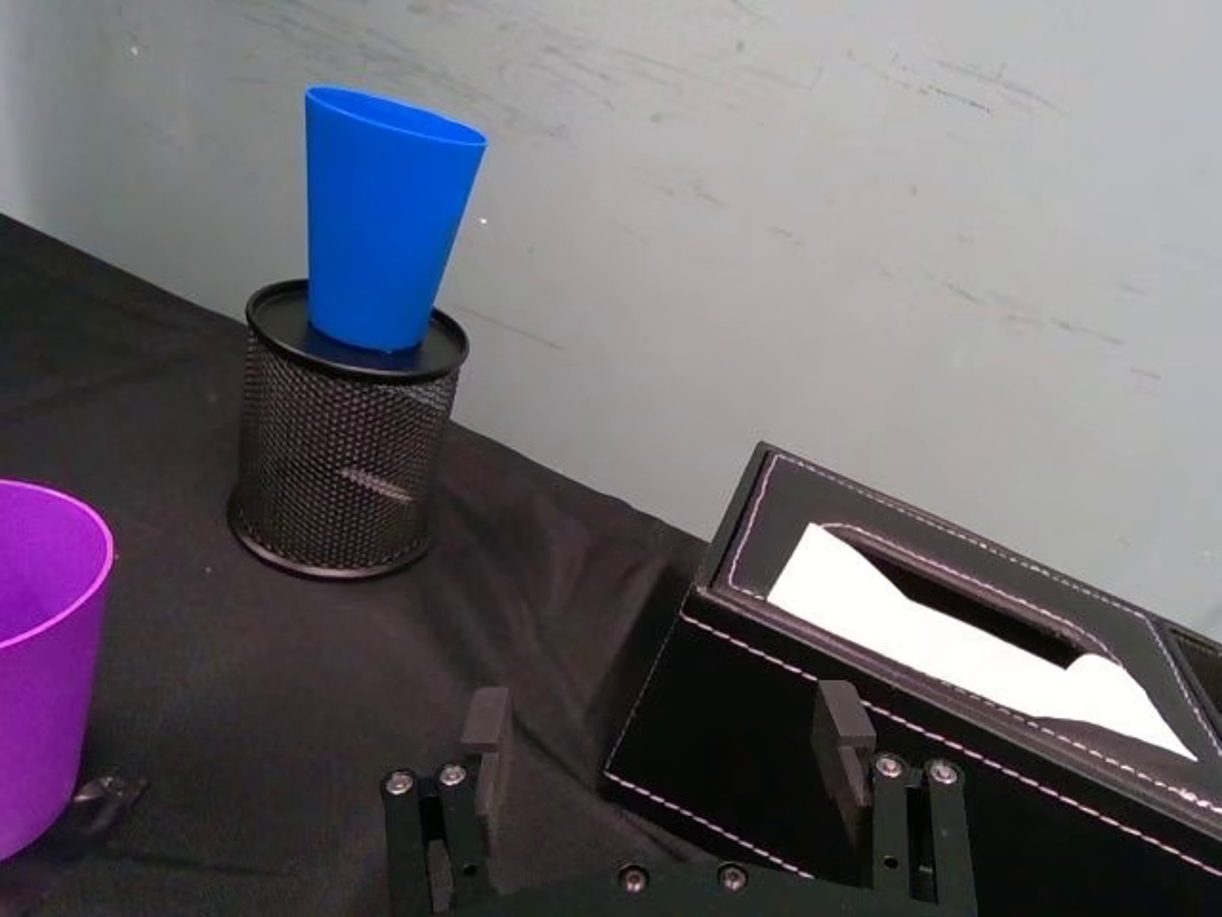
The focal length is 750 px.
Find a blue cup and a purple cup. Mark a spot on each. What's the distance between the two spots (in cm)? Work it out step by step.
Blue cup: at (392, 167), depth ≈ 24.4 cm
Purple cup: at (58, 549), depth ≈ 19.2 cm
Difference across the image ≈ 13.8 cm
Depth difference = 24.4 - 19.2 = 5.2 cm
Straight-line distance = √(difference across the image² + depth difference²) = √(13.8² + 5.2²) = 14.7 cm
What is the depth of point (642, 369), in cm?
71.7
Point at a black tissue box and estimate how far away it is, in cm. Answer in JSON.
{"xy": [1093, 820], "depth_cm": 20.5}
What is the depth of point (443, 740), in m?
0.260
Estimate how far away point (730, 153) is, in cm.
62.1
